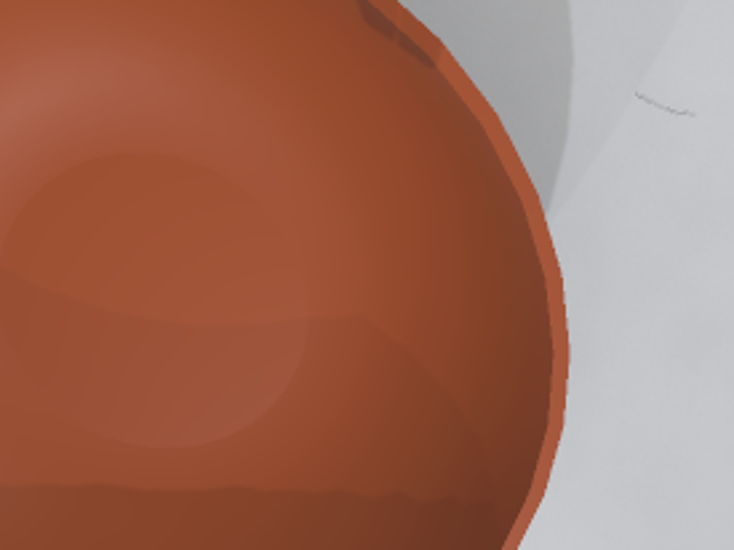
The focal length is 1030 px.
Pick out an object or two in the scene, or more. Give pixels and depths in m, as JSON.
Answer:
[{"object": "bowl", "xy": [94, 303], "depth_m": 0.232}]

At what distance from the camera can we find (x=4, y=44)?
205 millimetres

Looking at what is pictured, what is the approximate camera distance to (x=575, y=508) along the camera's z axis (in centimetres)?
24.9

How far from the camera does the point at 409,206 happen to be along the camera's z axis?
212 mm

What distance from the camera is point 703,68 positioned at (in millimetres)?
218

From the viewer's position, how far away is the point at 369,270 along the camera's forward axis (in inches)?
8.85
